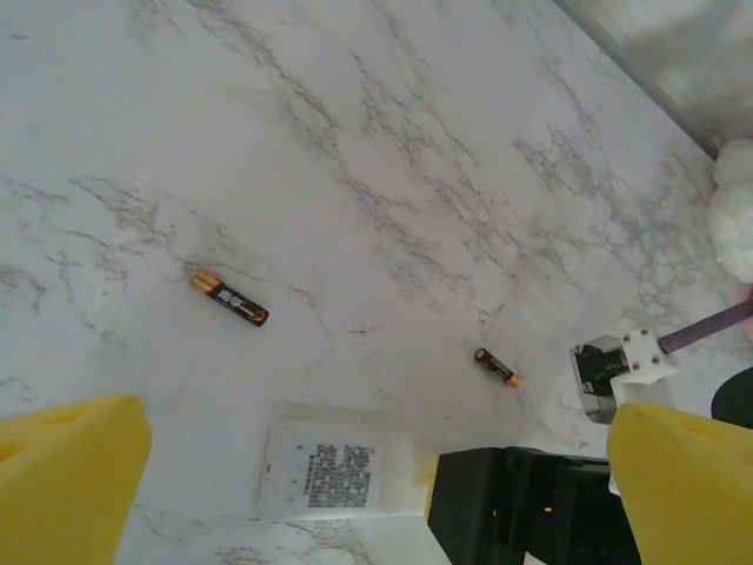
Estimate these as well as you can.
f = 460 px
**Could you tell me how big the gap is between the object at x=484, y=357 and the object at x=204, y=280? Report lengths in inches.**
6.1

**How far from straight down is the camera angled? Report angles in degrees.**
33

